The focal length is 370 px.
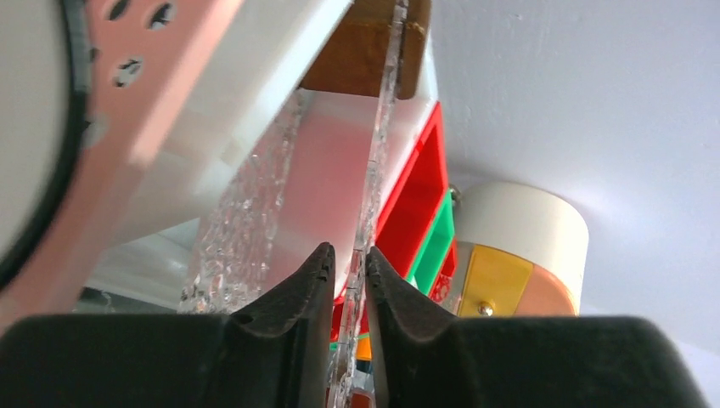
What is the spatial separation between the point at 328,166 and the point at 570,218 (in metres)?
0.483

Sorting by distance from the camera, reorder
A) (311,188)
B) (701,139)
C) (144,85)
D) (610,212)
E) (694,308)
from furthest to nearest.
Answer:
1. (694,308)
2. (610,212)
3. (701,139)
4. (311,188)
5. (144,85)

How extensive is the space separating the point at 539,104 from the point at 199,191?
42.3 centimetres

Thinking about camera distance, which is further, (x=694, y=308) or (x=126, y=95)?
(x=694, y=308)

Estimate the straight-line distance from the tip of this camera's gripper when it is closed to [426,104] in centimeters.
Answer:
11.8

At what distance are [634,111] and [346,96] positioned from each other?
0.318 meters

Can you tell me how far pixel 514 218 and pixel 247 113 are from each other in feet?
1.673

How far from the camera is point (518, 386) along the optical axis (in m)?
0.030

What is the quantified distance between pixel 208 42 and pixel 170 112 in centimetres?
1.7

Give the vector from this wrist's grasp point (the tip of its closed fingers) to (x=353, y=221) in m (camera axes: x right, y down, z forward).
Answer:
(0.003, -0.010, 0.051)

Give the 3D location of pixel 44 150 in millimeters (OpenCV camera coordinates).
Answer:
(-67, -12, 79)

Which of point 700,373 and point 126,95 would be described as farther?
point 700,373

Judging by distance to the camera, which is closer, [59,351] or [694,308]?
[59,351]

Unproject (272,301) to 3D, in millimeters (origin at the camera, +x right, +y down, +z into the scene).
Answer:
(-19, 22, 86)

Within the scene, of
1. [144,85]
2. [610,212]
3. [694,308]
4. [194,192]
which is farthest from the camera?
[694,308]

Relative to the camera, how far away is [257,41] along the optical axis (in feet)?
0.347

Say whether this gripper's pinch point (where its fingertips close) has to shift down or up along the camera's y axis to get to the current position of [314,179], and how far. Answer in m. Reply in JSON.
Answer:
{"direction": "up", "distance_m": 0.034}

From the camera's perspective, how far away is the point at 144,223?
0.097 metres

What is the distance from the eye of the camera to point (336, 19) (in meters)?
0.123

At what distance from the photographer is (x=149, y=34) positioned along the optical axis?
7.8 cm

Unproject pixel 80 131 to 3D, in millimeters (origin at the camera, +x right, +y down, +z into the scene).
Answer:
(-57, -16, 75)

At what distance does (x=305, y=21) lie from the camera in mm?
111

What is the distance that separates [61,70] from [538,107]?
17.65 inches

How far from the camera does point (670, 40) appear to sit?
11.55 inches

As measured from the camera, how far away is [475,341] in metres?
0.032

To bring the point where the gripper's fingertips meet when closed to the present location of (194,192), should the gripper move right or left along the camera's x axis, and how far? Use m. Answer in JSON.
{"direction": "left", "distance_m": 0.040}

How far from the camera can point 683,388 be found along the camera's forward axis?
0.030 meters
